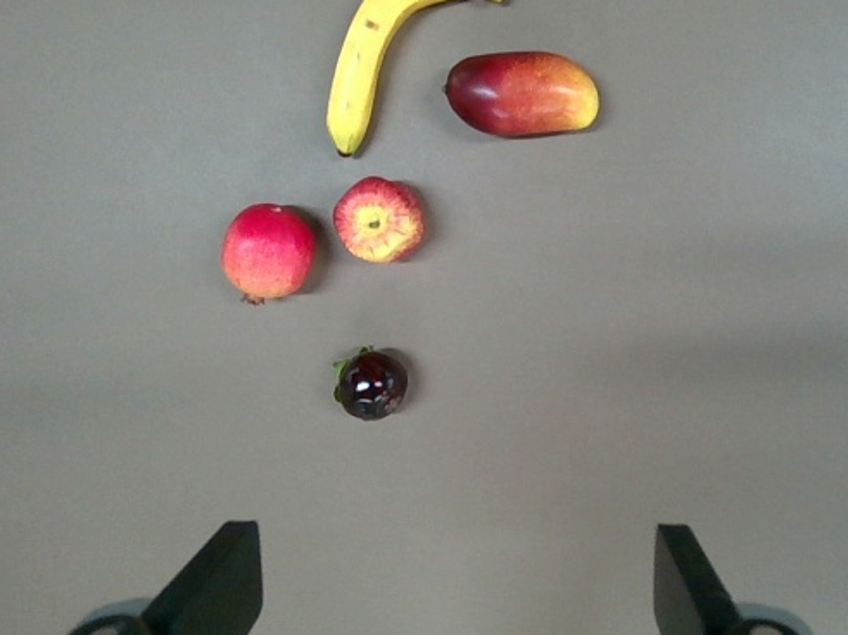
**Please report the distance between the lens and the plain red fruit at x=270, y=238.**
53.8cm.

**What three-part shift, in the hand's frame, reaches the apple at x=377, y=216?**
8.7cm to the left / 10.1cm up / 37.7cm forward.

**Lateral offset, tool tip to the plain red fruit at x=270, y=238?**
17.5cm to the left.

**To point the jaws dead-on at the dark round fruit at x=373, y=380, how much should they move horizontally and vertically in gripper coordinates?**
9.7cm to the left / 3.7cm down.

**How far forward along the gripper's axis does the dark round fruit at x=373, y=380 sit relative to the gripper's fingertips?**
40.5cm.

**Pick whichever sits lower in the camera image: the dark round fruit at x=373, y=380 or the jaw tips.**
The jaw tips.

